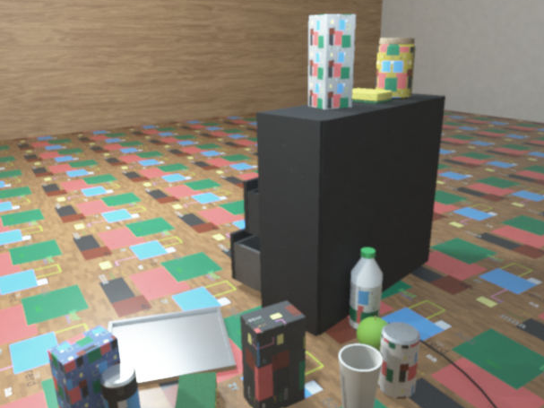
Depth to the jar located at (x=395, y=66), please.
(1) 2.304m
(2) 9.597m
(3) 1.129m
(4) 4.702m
3
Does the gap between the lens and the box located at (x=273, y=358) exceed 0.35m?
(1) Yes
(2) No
1
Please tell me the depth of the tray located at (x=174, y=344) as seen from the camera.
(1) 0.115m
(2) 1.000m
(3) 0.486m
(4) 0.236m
2
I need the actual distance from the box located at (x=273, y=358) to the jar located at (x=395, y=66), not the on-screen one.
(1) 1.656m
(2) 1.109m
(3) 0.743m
3
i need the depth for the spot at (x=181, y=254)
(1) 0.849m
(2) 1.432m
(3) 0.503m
2
